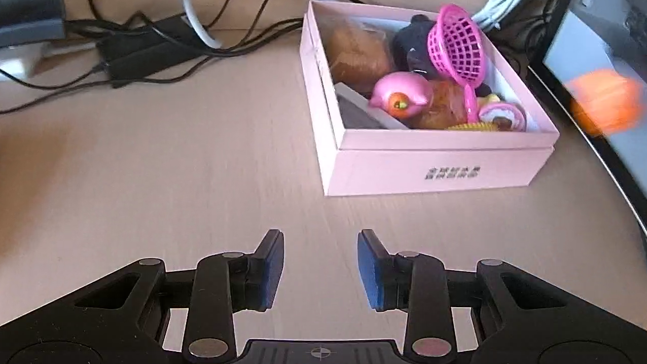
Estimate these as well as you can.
open gripper how much for the pink bird? Reply in plain English.

Best guess: 44 mm.

Who's closer to the camera, the pink box or the orange toy located at (607,105)? Reply in plain English.

The pink box.

What's the depth to the pink bird? Reply in plain English.

I'd say 277 mm.

Judging from the image, how far is the orange toy located at (607,105) from the pink bird located at (401,94)? Reply in plain English.

I'd say 257 mm.

